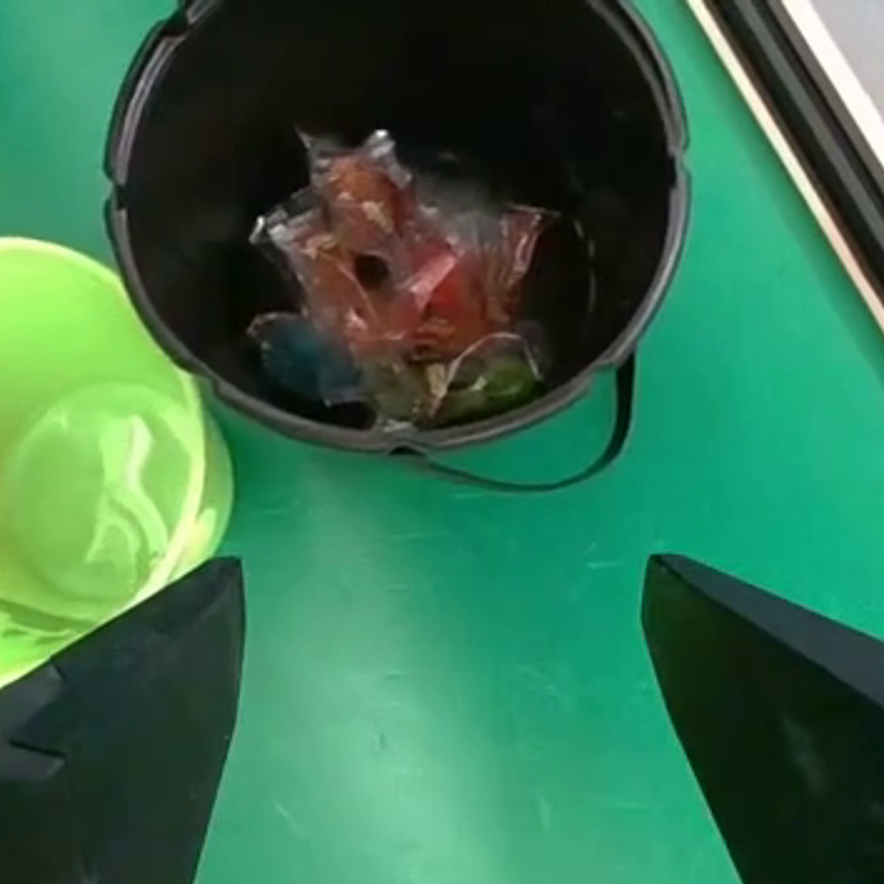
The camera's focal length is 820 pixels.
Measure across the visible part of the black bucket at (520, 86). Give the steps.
Real span: about 16.6 cm
Edge pixels: (116, 244), (680, 244)
Span in the image = 680 - 116 = 564 px
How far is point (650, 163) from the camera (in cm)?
25.7
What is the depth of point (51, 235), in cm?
39.2
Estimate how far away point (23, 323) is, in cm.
31.3
